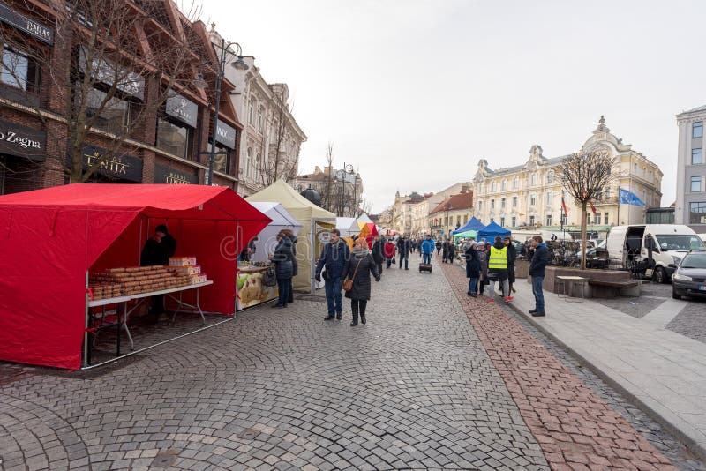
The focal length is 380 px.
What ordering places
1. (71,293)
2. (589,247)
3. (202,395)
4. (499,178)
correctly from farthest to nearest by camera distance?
(499,178) → (589,247) → (71,293) → (202,395)

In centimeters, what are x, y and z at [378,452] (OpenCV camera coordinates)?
(21, 179, 316)

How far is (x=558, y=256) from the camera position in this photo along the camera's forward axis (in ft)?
58.3

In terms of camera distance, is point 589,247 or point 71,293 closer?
point 71,293

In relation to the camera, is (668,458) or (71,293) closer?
(668,458)

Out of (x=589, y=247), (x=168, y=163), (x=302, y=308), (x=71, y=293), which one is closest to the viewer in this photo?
(x=71, y=293)

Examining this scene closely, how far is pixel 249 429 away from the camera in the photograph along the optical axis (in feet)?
11.5

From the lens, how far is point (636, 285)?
12562mm

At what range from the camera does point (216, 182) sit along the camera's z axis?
23141 mm

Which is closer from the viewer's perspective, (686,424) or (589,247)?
(686,424)

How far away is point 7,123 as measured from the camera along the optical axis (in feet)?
37.1

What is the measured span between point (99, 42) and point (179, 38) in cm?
271

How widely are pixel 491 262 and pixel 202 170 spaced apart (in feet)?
56.2

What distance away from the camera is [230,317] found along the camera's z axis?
27.7 ft

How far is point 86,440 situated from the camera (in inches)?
129

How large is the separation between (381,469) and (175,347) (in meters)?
4.41

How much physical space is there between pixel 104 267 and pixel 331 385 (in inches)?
223

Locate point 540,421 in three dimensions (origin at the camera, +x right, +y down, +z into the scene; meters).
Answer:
(1.90, 1.88, 3.89)

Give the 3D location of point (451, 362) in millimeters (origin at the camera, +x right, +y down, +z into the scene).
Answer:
(1438, 1864, 5605)

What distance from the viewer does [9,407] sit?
3.89 metres

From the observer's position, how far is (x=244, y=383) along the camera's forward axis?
4586 mm

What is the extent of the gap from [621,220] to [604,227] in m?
2.19

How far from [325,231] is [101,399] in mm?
8849
